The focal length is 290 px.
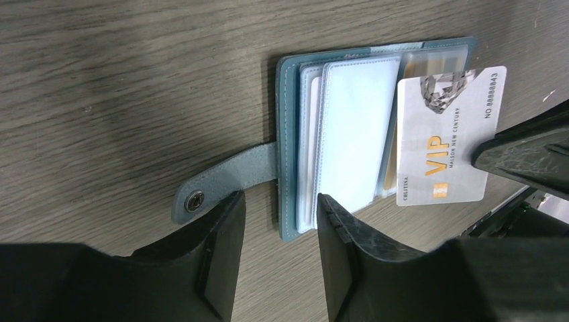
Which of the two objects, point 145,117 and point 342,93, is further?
point 342,93

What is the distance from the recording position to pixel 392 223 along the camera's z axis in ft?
0.834

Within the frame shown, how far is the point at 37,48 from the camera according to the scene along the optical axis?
8.7 centimetres

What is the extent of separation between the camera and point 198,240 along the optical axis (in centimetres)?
8.2

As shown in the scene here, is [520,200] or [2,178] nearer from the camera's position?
[2,178]

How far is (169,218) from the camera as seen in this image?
13.5 centimetres

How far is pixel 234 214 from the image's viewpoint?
115 mm

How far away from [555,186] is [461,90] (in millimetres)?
81

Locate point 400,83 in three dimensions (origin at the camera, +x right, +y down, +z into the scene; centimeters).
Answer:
(6.5, -4.4, 16.1)

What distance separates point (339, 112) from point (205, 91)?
0.067 m

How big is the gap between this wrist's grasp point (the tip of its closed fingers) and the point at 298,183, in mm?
13

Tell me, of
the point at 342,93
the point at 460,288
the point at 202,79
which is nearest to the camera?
the point at 460,288

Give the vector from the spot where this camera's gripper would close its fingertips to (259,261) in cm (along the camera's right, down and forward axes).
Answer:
(-1.3, 4.4, 3.2)

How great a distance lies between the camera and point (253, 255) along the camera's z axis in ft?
0.579

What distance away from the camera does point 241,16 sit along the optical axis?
114 mm

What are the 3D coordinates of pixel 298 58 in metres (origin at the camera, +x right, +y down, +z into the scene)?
(0.006, -0.046, 0.129)

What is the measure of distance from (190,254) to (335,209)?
6.2 cm

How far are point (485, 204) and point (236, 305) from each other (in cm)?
34.1

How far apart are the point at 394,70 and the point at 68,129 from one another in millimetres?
151

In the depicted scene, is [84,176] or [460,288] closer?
[460,288]

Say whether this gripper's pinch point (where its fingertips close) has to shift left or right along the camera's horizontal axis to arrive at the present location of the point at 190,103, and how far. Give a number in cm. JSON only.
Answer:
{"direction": "left", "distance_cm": 3.5}

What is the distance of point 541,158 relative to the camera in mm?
162

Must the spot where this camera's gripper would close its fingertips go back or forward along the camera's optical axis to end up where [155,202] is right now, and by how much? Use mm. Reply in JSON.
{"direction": "back", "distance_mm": 22}

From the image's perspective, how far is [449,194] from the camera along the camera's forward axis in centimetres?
19.2

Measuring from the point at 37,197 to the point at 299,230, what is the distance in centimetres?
12.1

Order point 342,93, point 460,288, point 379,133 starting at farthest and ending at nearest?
point 379,133 → point 342,93 → point 460,288

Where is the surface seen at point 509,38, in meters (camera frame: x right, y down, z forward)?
(0.179, -0.098, 0.228)
